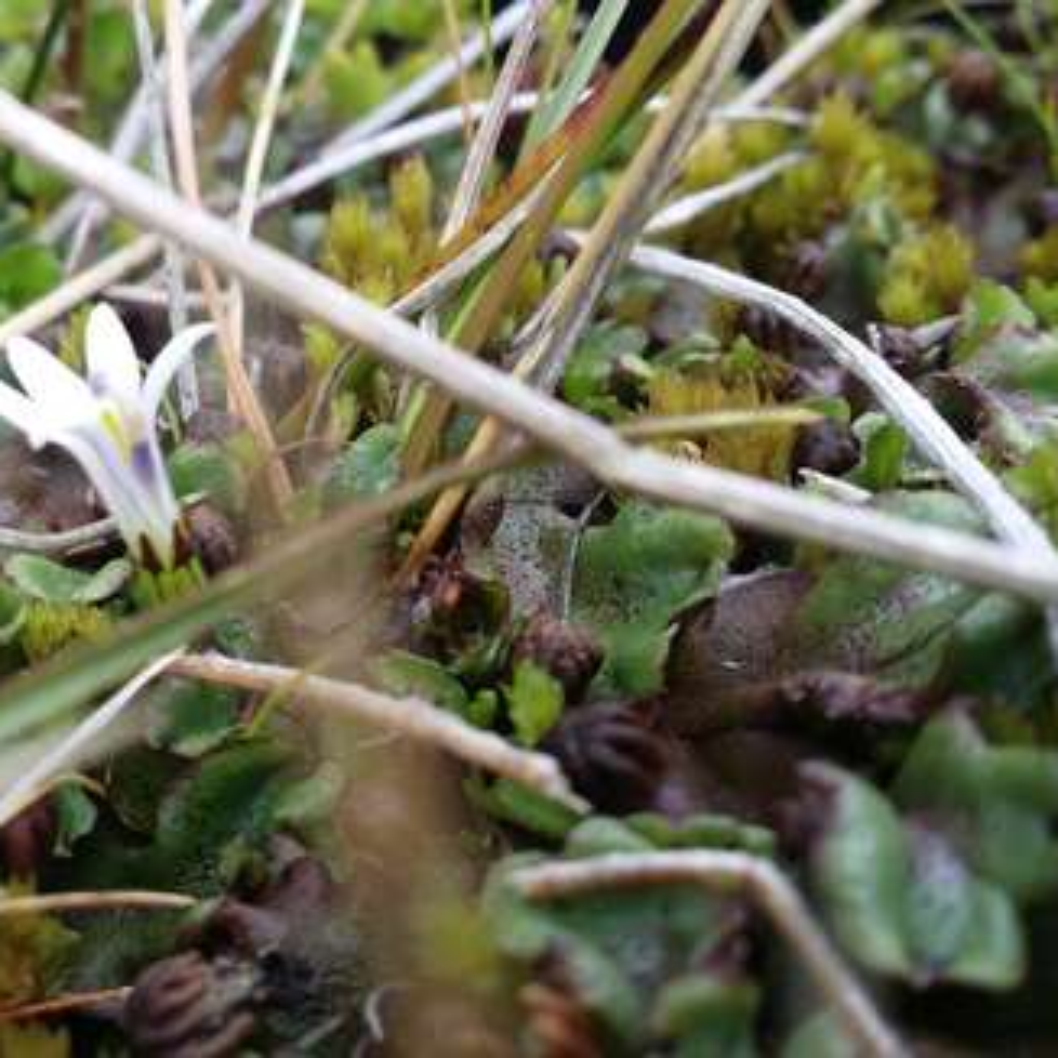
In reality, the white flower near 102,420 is 1.0 cm wide.
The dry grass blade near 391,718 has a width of 0.1 cm.
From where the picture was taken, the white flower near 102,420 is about 10.3 cm away.
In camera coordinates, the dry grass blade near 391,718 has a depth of 9.7 cm.
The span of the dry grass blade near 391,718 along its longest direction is 1.5 cm.
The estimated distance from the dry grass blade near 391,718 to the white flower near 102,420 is 1.7 cm.
